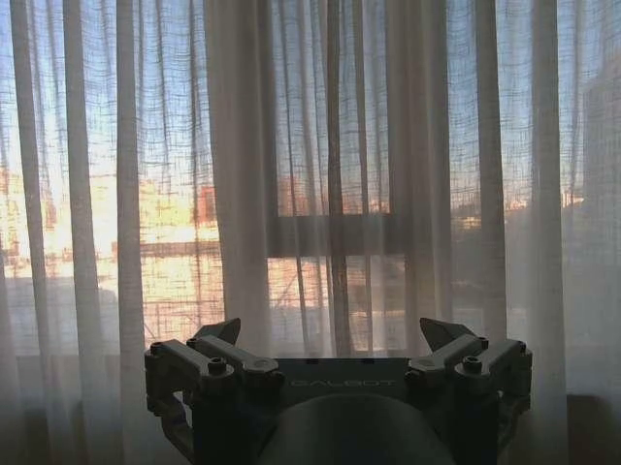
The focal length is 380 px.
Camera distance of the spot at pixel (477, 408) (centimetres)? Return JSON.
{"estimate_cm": 10.3}
